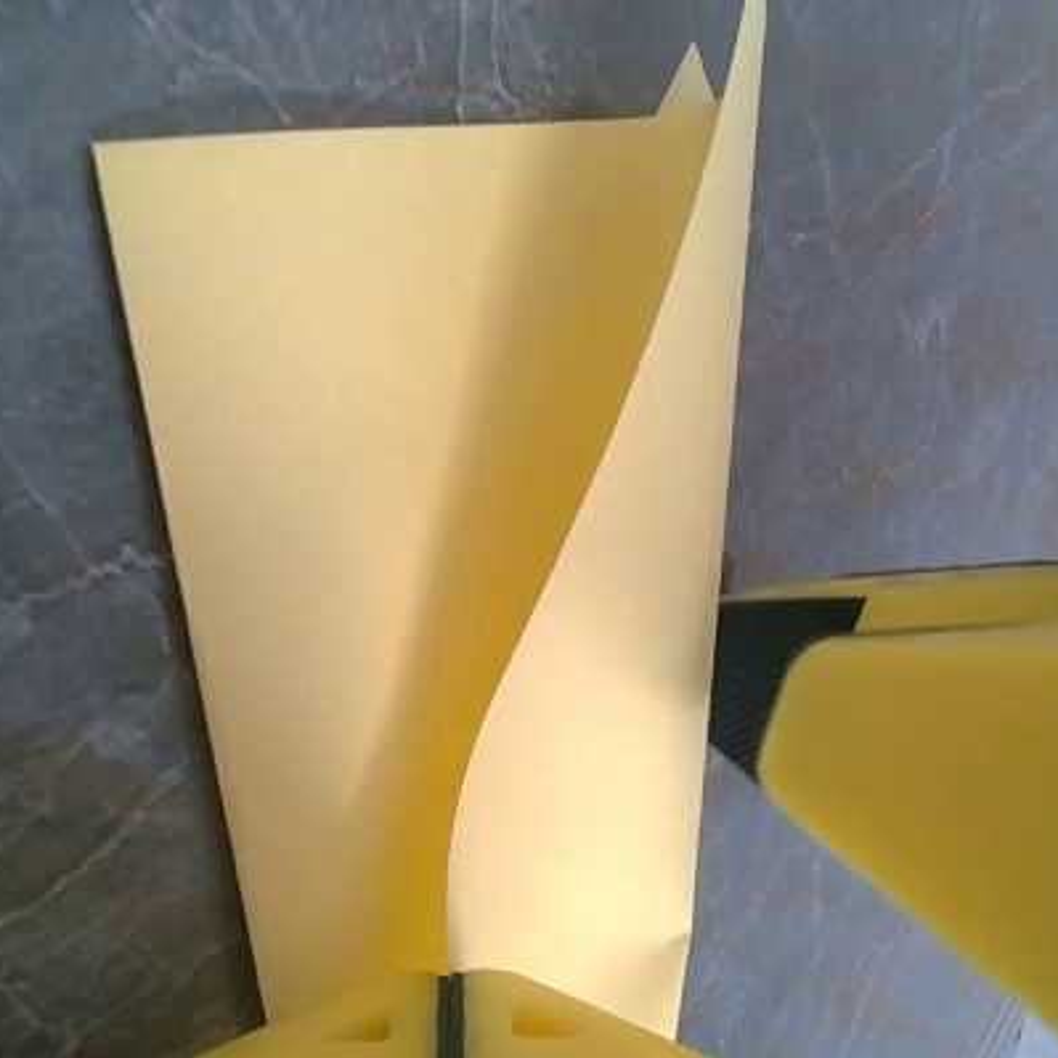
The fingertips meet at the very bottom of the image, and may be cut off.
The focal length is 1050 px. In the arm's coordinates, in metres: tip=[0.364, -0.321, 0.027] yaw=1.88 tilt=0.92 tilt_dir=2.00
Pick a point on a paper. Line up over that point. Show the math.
Paper: at (438, 351)
Spot straight below the gripper: (373, 986)
Gap right in the picture ~ 0.013 m
Gap up in the picture ~ 0.058 m
Picture right, in the arm's axes = (cos(yaw), sin(yaw)) = (cos(1.88), sin(1.88)) = (-0.304, 0.953)
Picture up, in the arm's axes = (-sin(yaw), cos(yaw)) = (-0.953, -0.304)
Move = gap right * picture right + gap up * picture up = 0.013 * (-0.304, 0.953) + 0.058 * (-0.953, -0.304) = (-0.059, -0.005) m
Target = tip + move = (0.364, -0.321) + (-0.059, -0.005) = (0.305, -0.326) m
Length of the move = sqrt((-0.059)**2 + (-0.005)**2) = 0.059 m
Already lined up (within 0.02 m)? 0.059 >= 0.02, so no
